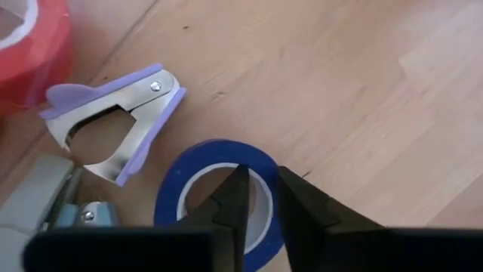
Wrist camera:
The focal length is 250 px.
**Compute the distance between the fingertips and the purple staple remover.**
Estimated at 6.2 centimeters.

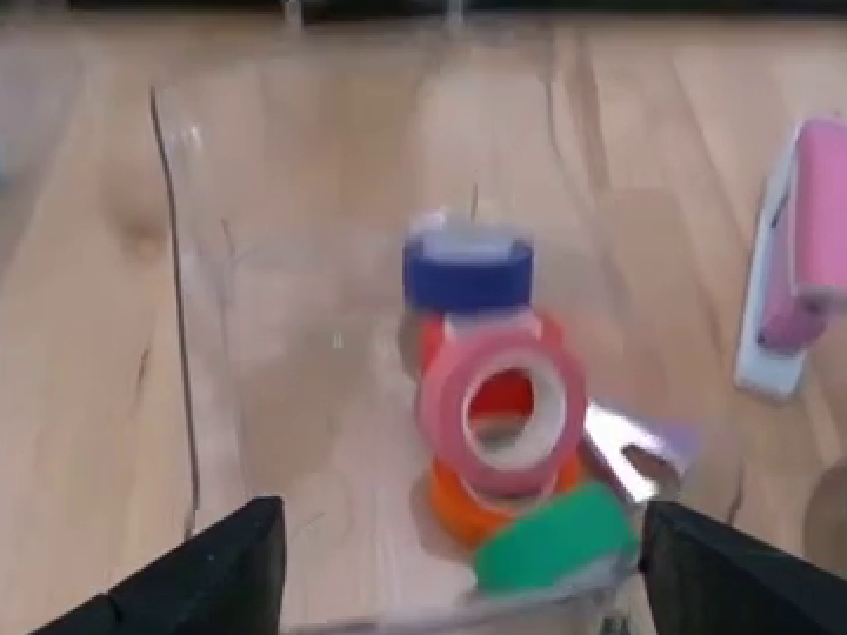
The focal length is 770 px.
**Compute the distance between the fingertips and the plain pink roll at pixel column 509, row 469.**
Estimated at 18.6 centimeters.

